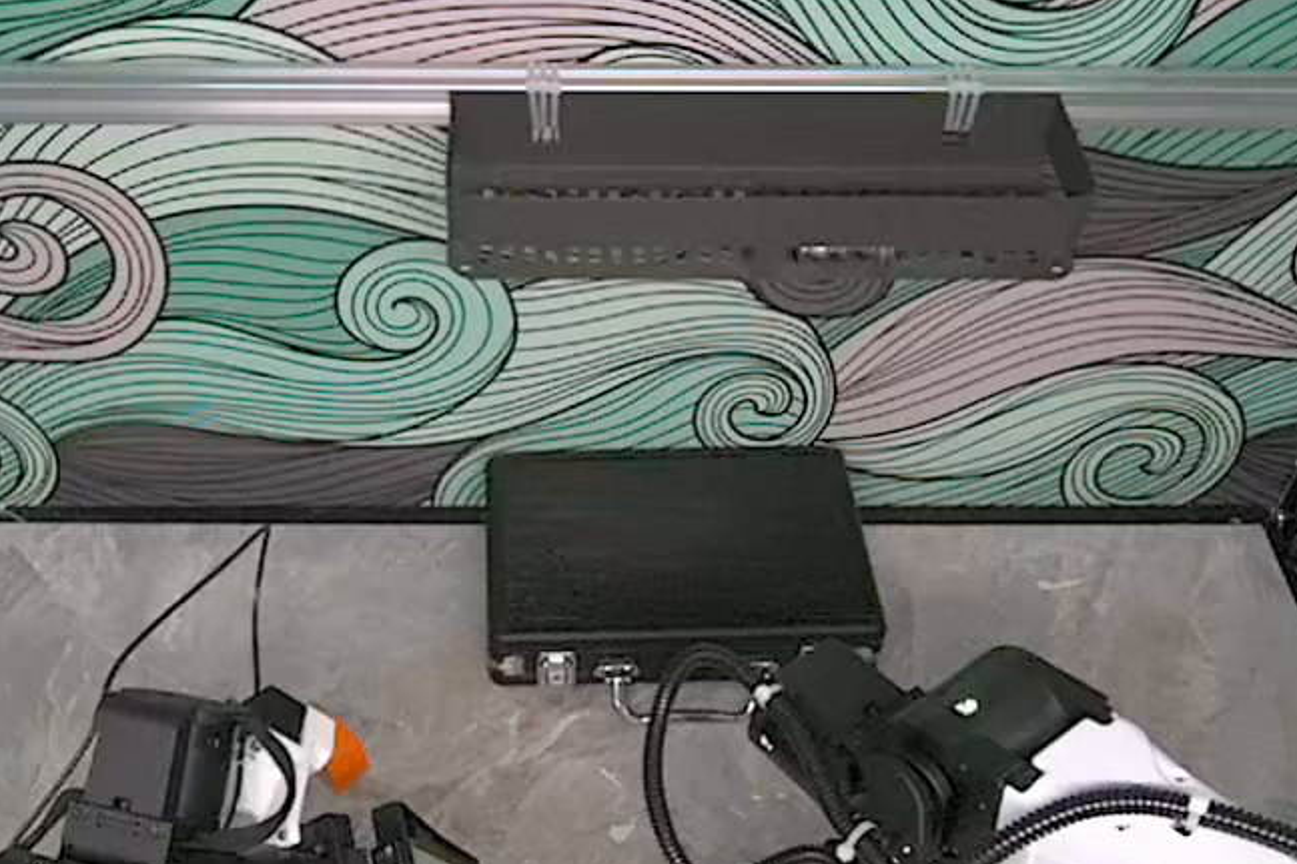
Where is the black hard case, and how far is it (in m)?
(592, 564), 1.134 m
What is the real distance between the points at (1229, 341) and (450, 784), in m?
0.715
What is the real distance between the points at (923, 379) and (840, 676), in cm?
58.6
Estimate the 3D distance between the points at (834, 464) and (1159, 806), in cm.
70.8
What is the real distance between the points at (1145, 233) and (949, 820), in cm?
67.4
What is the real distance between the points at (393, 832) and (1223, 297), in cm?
80.3
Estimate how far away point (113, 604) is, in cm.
118.9
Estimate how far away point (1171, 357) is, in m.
1.168
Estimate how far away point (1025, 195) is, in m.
0.970
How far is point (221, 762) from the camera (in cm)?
67.7
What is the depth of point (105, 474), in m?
1.249
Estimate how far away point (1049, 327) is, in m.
1.144
